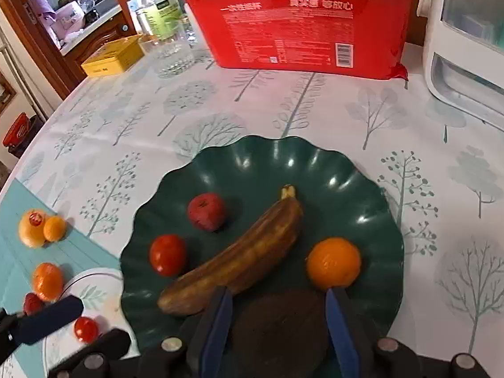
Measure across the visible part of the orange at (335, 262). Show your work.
True size: about 3.9 cm
Opposite edges: (306, 267), (360, 258)
Size in the image = sqrt((360 - 306)^2 + (267 - 258)^2) = 55 px
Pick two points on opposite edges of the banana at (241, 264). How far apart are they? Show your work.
True size: about 3.3 cm
Opposite edges: (226, 247), (256, 282)
Size in the image = sqrt((256 - 226)^2 + (282 - 247)^2) = 46 px
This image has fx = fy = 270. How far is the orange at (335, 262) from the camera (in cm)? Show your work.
Depth = focal length * true size / size in the image = 270 * 3.9 / 55 = 19.1 cm
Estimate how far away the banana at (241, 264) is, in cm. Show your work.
Depth = focal length * true size / size in the image = 270 * 3.3 / 46 = 19.4 cm
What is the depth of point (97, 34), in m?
0.960
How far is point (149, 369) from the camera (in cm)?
6.3
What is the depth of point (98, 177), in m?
0.315
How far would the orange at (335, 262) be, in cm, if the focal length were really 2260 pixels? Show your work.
Depth = focal length * true size / size in the image = 2260 * 3.9 / 55 = 160.3 cm
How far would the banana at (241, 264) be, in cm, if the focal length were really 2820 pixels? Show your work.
Depth = focal length * true size / size in the image = 2820 * 3.3 / 46 = 202.3 cm
